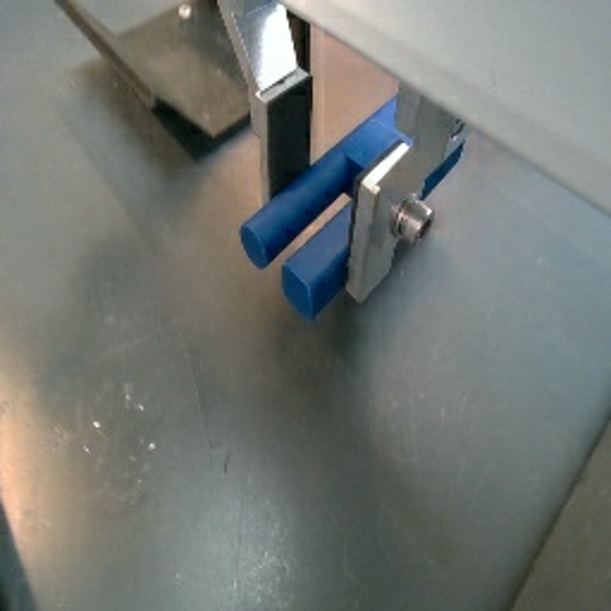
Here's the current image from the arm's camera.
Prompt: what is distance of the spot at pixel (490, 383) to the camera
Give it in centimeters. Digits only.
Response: 15.1

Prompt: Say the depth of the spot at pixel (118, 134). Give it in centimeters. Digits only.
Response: 22.4

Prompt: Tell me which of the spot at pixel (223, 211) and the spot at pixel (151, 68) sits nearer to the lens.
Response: spot at pixel (223, 211)

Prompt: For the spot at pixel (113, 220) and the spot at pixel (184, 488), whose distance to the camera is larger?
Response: spot at pixel (113, 220)

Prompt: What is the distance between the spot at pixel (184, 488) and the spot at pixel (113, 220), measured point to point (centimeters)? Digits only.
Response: 11.5

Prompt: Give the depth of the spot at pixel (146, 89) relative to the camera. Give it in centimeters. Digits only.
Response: 17.9

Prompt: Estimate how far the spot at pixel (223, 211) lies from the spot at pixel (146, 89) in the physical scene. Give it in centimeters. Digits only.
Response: 5.6

